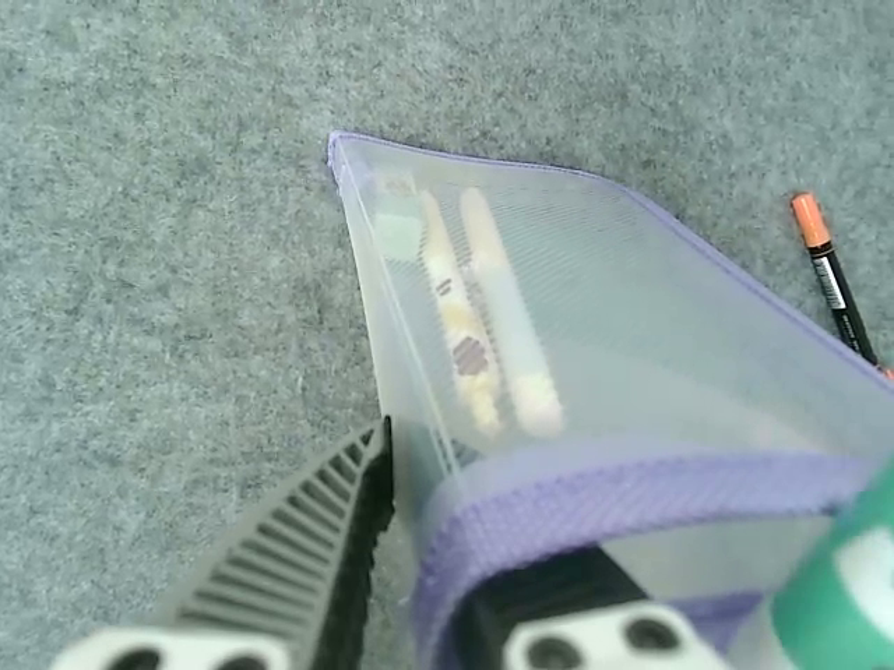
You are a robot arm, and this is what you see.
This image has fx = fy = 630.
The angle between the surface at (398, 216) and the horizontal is 47°.
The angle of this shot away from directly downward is 14°.
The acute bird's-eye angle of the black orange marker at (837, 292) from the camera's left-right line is 63°.
